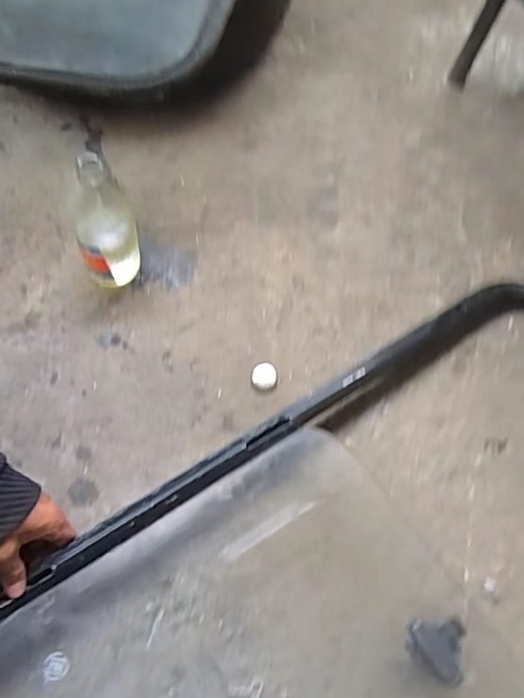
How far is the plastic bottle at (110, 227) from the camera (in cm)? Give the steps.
Edges: (86, 150), (120, 287)
True size ≈ 15.4 cm
Apparent size = √((120 - 86)² + (287 - 150)²) = 141 px
Focal length ≈ 540 px
Depth = focal length · true size / apparent size = 540 · 15.4 / 141 = 59.0 cm
